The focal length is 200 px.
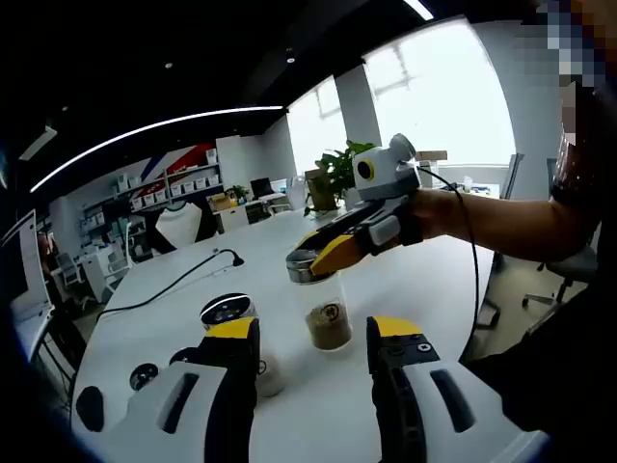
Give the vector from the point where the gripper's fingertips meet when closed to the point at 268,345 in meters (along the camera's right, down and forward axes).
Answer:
(-0.045, 0.069, 0.056)

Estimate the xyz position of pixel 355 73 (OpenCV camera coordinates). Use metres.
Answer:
(0.603, -2.327, 2.333)

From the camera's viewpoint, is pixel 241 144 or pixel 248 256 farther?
pixel 241 144

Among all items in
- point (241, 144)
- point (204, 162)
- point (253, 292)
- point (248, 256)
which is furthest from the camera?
point (241, 144)

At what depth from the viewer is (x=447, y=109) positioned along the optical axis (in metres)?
1.618

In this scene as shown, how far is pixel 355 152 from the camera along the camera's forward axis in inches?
37.07

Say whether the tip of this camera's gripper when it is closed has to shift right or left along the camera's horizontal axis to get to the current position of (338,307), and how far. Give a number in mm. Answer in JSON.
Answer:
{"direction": "right", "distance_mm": 28}

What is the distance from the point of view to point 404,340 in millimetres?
71

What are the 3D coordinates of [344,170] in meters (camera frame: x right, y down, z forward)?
(0.143, -0.286, 0.943)

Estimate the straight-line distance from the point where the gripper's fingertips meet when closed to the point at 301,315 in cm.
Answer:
22.3

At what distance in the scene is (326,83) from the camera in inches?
114.21

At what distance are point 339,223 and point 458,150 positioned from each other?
2.325 m

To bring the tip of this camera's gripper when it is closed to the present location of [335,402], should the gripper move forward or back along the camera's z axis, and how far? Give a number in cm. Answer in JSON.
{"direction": "forward", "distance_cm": 3.2}

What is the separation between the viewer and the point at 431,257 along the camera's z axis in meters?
0.421

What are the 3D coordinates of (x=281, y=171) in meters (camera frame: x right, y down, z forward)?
(-0.827, -1.466, 4.911)

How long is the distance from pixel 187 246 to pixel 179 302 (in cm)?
71.3

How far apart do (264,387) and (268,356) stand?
1.73 inches

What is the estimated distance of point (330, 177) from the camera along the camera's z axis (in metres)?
1.034

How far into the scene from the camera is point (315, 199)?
1181 millimetres

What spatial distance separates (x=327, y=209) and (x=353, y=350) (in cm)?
97.8

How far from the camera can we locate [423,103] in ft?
6.005

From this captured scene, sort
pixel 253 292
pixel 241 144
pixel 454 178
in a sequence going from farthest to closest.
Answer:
1. pixel 241 144
2. pixel 454 178
3. pixel 253 292

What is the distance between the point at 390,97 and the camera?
2.146m

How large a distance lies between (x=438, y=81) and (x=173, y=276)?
2.849 metres

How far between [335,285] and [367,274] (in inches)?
9.34

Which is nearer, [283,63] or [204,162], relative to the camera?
[283,63]

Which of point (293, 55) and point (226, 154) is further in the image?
point (226, 154)
